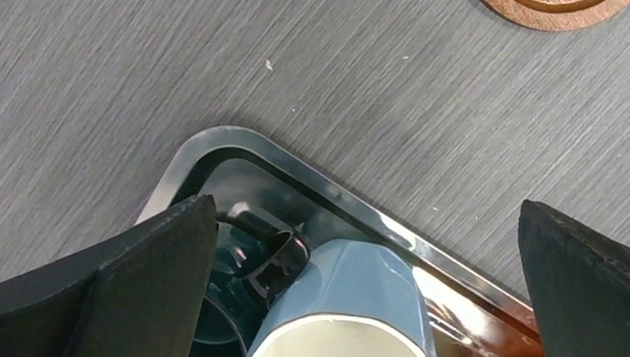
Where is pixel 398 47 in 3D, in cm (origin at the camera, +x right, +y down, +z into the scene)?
(4.6, -7.2, 28.3)

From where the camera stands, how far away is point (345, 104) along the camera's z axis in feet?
0.969

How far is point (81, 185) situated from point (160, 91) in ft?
0.250

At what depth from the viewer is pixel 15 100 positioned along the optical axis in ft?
1.051

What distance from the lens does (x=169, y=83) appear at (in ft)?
1.003

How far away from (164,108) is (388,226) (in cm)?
14.4

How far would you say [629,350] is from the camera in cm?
8.2

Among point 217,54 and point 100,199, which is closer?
point 217,54

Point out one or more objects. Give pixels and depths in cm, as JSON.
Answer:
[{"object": "light blue cup", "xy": [345, 336], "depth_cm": 22.0}]

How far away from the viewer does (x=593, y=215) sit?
29.3cm

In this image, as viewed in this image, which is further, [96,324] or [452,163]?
[452,163]

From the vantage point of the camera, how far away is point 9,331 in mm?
71

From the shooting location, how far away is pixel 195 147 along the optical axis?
0.304 meters

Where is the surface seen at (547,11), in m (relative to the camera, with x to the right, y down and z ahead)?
(0.122, -0.087, 0.260)

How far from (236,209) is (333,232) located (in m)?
0.058

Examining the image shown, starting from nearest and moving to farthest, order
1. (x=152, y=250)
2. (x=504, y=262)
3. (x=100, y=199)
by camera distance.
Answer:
(x=152, y=250)
(x=504, y=262)
(x=100, y=199)

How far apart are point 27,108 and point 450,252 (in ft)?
0.852

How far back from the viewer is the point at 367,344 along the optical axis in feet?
0.717
